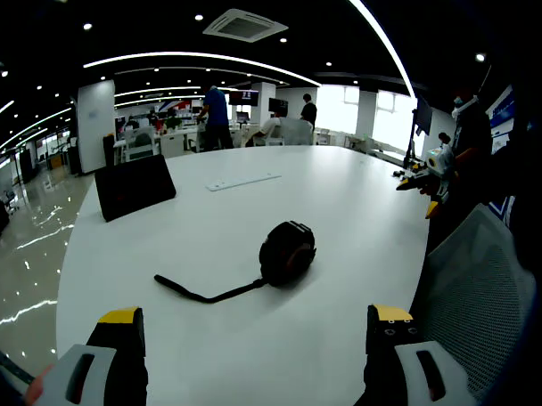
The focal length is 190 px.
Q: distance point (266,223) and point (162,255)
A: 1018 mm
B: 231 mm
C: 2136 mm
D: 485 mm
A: B
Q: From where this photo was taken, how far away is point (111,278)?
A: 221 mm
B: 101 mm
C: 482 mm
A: A
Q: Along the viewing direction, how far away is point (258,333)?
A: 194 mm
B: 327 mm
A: A
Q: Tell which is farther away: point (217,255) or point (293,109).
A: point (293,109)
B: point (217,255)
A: A
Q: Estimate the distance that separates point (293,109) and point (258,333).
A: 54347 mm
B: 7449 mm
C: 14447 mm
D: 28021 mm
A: B
